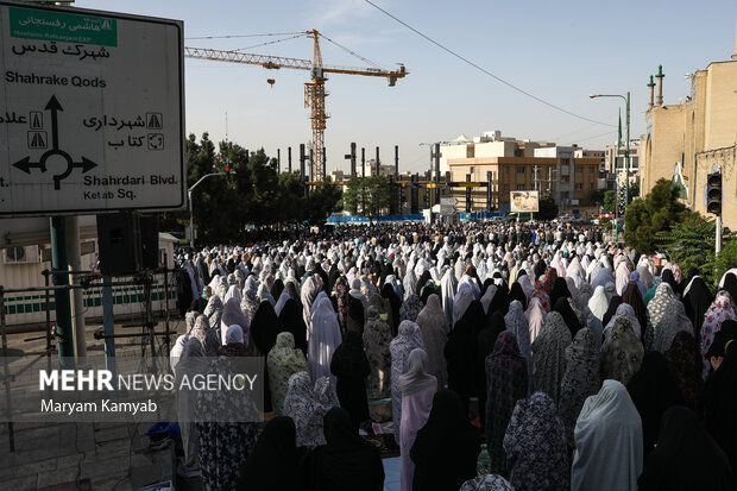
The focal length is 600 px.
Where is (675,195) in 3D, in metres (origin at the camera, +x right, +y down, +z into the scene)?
(9.67, -1.57, 19.02)

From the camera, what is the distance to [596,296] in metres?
7.72

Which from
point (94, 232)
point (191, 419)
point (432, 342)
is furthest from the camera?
point (94, 232)

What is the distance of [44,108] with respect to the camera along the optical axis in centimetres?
493

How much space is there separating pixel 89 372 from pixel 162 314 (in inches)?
256

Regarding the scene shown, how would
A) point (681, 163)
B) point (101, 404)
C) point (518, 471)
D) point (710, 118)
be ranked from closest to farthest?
point (518, 471) < point (101, 404) < point (710, 118) < point (681, 163)

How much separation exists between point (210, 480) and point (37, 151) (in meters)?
2.97

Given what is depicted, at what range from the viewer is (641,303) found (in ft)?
25.5

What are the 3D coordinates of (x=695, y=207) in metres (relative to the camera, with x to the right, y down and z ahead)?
(13.09, -1.52, 24.16)

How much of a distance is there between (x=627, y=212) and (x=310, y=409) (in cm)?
1747

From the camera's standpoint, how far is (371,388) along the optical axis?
735 cm

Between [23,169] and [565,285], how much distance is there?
7.20 m

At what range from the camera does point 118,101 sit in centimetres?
523

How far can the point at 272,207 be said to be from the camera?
111ft

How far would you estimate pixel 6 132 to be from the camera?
4816mm

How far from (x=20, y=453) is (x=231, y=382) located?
7.69ft

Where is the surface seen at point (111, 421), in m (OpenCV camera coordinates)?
(-2.53, 1.73, 5.94)

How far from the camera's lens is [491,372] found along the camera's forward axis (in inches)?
201

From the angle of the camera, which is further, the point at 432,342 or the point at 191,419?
the point at 432,342

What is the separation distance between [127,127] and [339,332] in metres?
3.21

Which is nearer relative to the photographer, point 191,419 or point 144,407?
point 191,419

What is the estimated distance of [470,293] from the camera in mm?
8445

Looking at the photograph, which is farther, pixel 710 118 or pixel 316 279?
pixel 710 118
